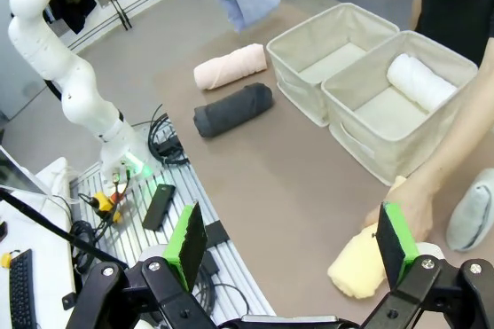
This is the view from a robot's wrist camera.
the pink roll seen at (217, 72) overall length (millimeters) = 212
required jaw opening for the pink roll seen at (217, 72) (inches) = 3
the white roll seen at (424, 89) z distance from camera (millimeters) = 669
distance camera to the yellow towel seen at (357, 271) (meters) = 0.46
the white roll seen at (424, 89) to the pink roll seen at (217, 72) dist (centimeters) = 56
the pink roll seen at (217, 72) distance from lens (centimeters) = 91
